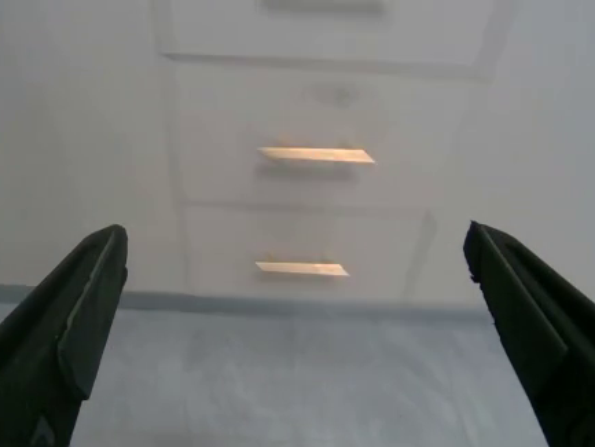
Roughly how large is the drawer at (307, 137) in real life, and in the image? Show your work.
Physical size ≈ 39.7 cm
Edges: (176, 131), (449, 145)
Apparent size = √((449 - 176)² + (145 - 131)²) = 273 px
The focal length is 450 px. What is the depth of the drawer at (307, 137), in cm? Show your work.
Distance from the camera = focal length · physical size / apparent size = 450 · 39.7 / 273 = 65.4 cm
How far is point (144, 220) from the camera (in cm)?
74.7
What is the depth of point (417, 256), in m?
0.810
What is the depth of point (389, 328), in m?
0.920
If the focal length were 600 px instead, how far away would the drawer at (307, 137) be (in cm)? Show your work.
Distance from the camera = focal length · physical size / apparent size = 600 · 39.7 / 273 = 87.3 cm
